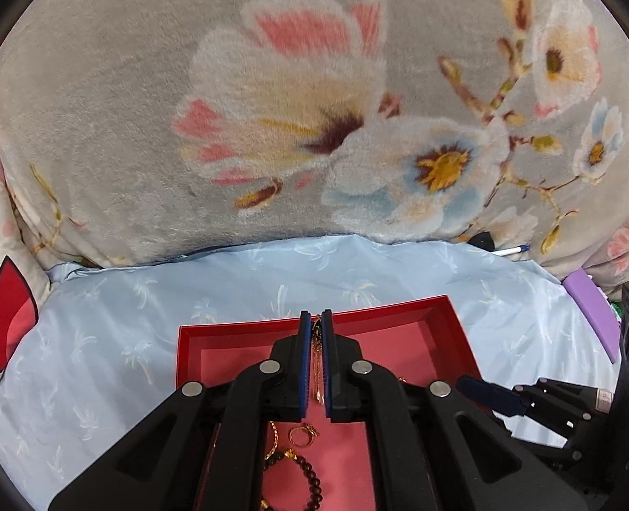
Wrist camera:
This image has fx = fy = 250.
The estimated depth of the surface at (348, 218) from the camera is 29.4 centimeters.
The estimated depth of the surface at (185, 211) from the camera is 25.4 centimeters.
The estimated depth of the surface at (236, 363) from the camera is 20.9 centimeters.
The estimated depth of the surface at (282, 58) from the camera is 14.1 centimeters.
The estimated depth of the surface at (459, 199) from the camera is 27.6 centimeters.
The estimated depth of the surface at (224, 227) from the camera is 28.4 centimeters.
